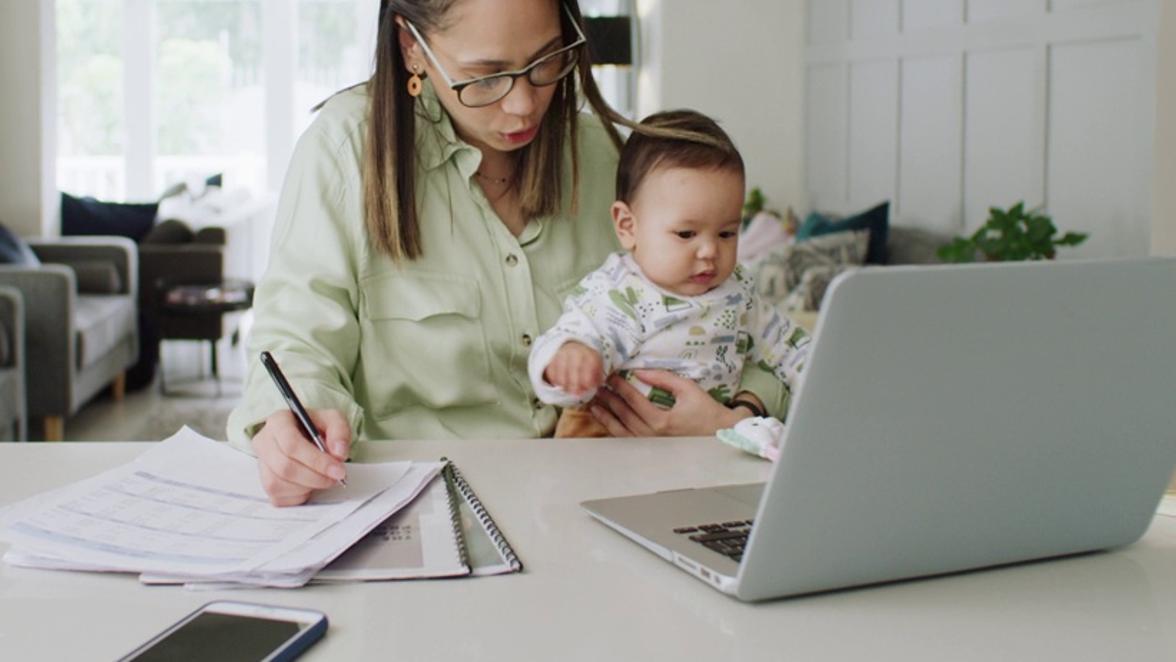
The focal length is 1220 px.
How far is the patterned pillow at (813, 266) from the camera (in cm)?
413.7
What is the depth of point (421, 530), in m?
0.94
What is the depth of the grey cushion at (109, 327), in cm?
484.8
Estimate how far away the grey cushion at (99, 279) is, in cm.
524.2
